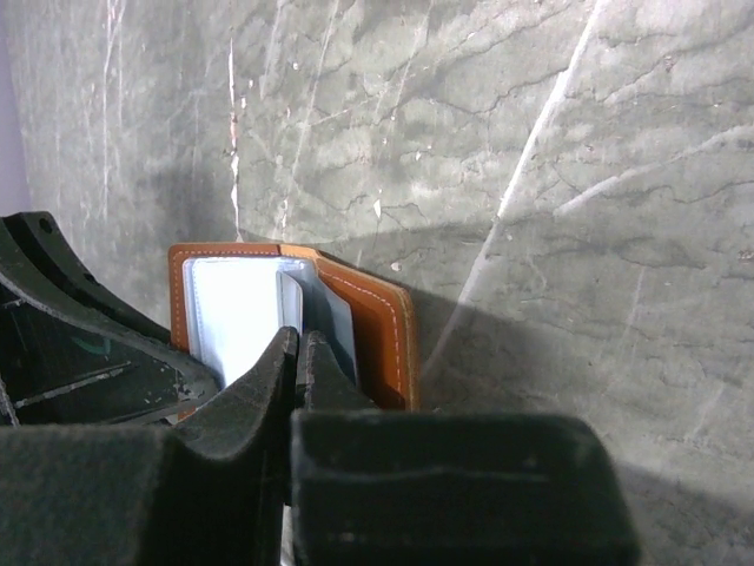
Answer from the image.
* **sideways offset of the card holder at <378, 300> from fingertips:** right 2.1 cm
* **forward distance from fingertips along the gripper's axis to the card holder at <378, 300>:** 0.7 cm
